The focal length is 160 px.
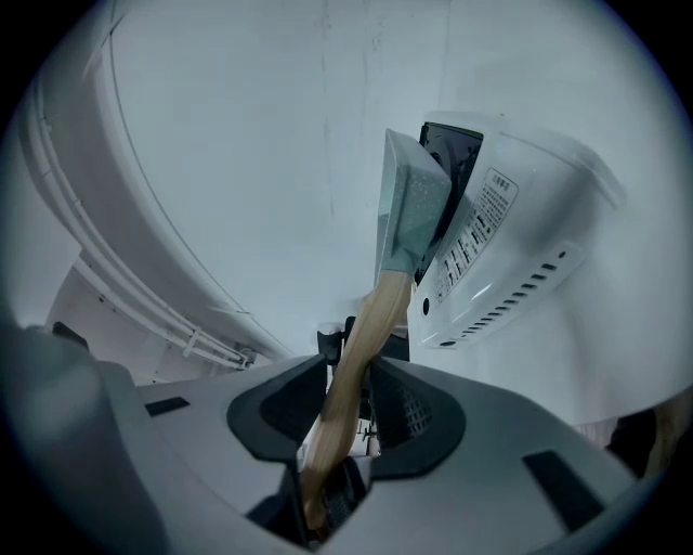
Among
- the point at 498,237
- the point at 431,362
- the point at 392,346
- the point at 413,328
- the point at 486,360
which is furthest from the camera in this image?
the point at 392,346

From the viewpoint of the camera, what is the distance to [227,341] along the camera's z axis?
2978 mm

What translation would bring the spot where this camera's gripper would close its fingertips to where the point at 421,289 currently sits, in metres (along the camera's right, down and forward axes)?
(0.121, -0.031, 0.134)

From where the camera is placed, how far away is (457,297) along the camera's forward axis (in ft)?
0.46

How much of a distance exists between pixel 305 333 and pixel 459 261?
2015 millimetres

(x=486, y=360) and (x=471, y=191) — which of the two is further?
(x=486, y=360)

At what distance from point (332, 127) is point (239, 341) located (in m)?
4.22

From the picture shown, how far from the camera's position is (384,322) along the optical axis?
0.345ft

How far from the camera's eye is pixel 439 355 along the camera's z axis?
296 millimetres

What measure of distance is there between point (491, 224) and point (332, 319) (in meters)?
1.45

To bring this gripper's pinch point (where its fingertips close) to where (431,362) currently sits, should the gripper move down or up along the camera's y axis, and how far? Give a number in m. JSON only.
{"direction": "down", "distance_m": 0.144}

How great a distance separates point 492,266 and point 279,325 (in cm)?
206.4

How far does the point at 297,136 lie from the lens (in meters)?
0.41

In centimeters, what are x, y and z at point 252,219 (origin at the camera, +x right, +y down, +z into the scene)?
(-45.3, -26.8, 69.3)

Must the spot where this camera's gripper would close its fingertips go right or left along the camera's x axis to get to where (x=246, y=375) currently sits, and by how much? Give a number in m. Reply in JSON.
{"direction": "left", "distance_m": 0.043}

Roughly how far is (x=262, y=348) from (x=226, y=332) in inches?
35.86

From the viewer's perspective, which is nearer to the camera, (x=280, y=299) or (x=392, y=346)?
(x=392, y=346)

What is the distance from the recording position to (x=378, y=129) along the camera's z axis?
14.70 inches

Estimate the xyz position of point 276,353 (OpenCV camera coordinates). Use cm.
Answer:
(-170.7, 187.1, 352.0)

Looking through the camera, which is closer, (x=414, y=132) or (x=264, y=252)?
(x=414, y=132)

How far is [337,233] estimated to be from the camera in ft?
2.32

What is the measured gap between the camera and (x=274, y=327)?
6.382ft

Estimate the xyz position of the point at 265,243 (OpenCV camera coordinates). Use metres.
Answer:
(-0.436, -0.172, 0.807)

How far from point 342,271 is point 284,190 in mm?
506

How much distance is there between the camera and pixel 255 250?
34.22 inches

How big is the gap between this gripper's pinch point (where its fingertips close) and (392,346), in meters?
1.08

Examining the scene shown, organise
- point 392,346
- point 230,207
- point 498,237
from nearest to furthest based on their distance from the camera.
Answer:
point 498,237 < point 230,207 < point 392,346
